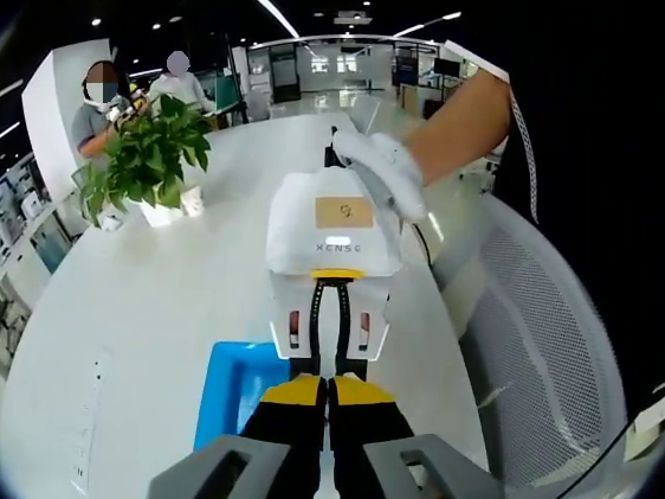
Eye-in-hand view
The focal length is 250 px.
From where this photo was taken, how far away is point <169, 364>? No need to be exact.
11in
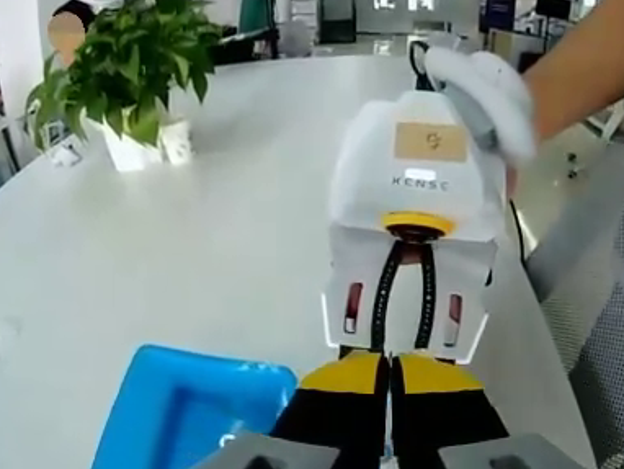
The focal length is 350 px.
From where this photo was taken, how far away is point <378, 160>? No need to be exact.
5in
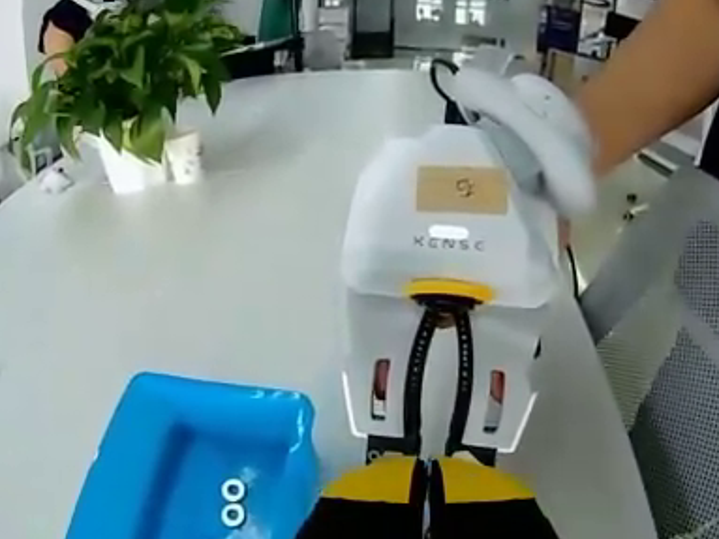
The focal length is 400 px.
From where this photo was taken, how far away is point <239, 273>? No need to be exact.
15in
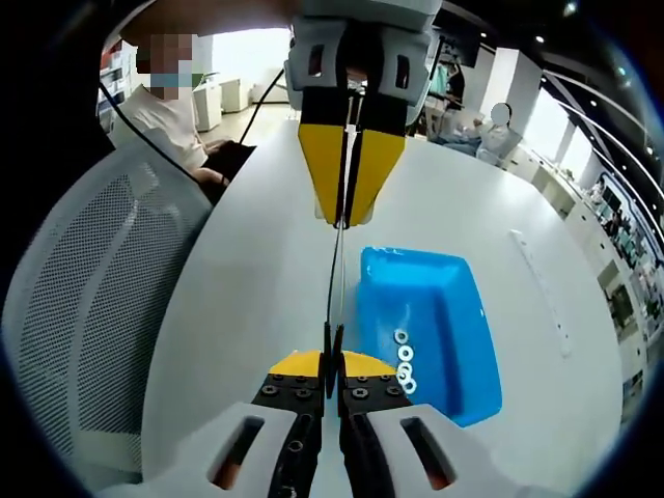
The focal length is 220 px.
From where this photo was taken, how far away is point <499, 200>? No need to be exact.
18in
